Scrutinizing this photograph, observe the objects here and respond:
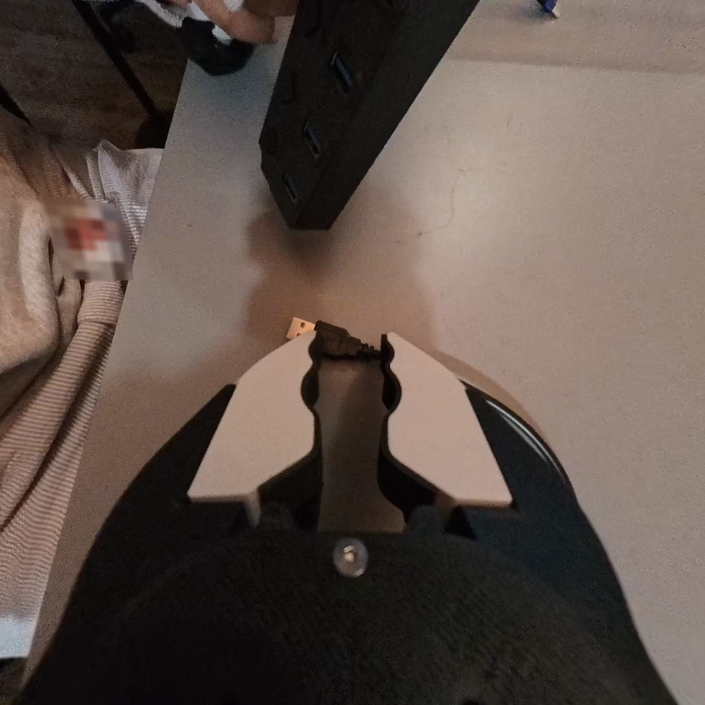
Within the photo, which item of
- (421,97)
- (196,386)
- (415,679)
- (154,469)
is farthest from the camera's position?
(421,97)

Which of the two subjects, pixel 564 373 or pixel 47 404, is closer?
pixel 564 373

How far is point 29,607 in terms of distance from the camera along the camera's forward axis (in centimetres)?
20.4

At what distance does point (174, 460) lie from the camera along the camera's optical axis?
71 millimetres

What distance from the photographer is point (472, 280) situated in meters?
0.165

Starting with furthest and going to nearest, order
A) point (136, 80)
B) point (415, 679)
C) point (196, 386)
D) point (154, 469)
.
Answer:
point (136, 80)
point (196, 386)
point (154, 469)
point (415, 679)

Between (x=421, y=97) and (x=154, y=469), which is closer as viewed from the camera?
(x=154, y=469)

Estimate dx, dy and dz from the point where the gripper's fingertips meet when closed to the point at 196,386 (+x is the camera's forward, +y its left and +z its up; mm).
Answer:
(6, 80, -24)

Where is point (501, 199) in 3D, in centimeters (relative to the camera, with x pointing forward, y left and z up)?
(17.3, -8.7, 9.0)

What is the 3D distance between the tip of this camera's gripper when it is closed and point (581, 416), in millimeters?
128

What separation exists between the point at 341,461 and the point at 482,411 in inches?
3.32

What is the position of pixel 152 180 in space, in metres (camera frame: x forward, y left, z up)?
(0.262, 0.177, 0.152)

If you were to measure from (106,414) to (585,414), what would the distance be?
246 mm

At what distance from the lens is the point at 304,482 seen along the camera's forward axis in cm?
7.2

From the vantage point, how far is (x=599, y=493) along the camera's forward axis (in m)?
0.150

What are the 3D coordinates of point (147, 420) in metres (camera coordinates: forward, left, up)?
(0.148, 0.102, -0.034)

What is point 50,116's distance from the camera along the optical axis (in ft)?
3.150

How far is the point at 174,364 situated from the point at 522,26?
29.9 centimetres

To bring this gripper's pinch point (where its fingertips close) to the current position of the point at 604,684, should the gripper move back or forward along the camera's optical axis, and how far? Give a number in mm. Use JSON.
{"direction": "back", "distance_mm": 107}

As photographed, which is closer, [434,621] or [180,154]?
[434,621]

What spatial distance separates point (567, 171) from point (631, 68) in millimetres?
90

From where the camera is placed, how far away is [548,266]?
0.168 m

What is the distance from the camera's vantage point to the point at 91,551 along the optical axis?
54 mm

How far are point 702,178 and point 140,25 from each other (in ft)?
5.280

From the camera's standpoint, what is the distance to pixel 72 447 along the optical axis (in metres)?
0.217

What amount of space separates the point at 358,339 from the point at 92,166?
0.958 feet

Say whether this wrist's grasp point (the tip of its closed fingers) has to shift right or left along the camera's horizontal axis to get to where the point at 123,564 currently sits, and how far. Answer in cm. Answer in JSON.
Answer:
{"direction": "left", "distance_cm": 4.0}
